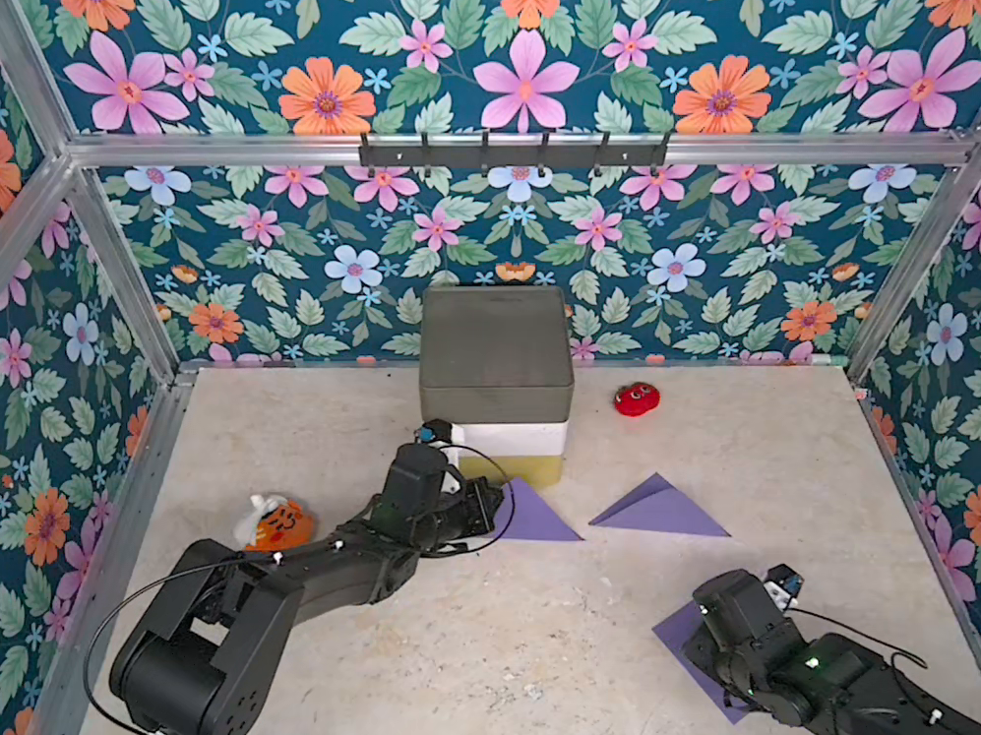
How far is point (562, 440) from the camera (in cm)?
99.8
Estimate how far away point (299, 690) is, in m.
0.89
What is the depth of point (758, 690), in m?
0.64
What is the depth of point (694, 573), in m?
0.99
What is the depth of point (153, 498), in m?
1.06
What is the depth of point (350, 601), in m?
0.66
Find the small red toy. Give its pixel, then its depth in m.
(640, 398), 1.141 m
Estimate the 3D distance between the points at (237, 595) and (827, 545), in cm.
82.0
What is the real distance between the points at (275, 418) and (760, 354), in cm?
83.3
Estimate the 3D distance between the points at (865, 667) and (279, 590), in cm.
47.5
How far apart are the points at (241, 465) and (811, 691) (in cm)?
83.5
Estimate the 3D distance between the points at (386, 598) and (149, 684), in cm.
27.6
